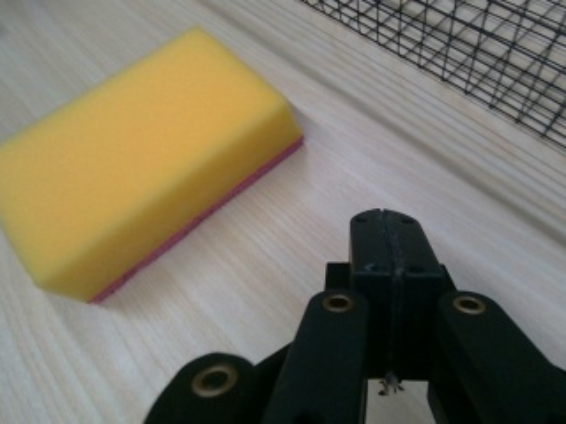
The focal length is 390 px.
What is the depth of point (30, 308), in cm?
15.3
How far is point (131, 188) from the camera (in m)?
0.14
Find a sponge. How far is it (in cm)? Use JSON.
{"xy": [112, 175], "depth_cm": 14.0}
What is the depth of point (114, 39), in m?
0.22
